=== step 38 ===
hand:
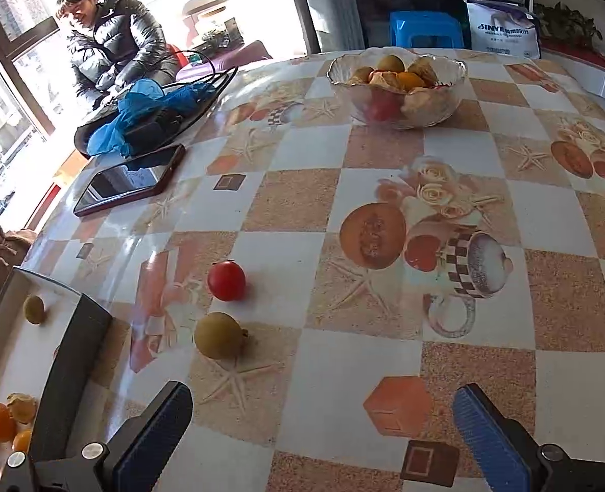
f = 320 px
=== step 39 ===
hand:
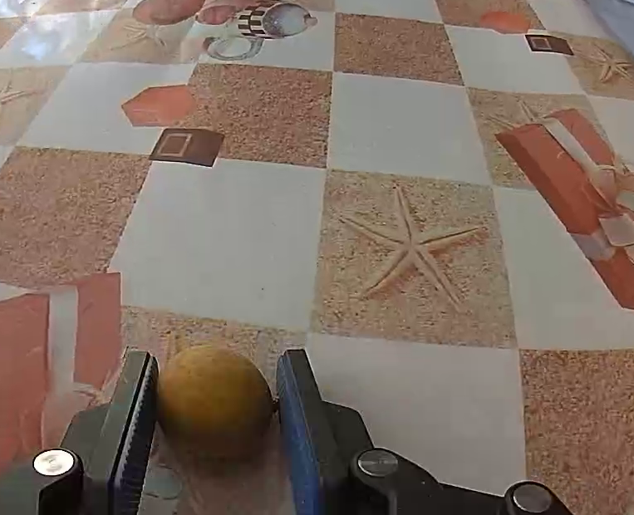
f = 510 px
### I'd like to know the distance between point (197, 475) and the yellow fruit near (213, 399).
2.6 cm

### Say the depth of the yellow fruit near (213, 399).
10.3 cm

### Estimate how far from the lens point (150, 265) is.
15.0 cm

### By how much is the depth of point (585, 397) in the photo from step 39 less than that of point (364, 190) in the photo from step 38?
8.7 cm

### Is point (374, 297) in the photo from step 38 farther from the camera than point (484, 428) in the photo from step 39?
yes

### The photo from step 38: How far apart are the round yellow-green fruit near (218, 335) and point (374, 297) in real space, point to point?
8.5 cm

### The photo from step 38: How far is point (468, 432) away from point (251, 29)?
137.3 cm

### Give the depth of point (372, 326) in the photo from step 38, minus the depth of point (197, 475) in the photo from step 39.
4.3 cm

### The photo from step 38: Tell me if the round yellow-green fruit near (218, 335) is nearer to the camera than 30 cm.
yes

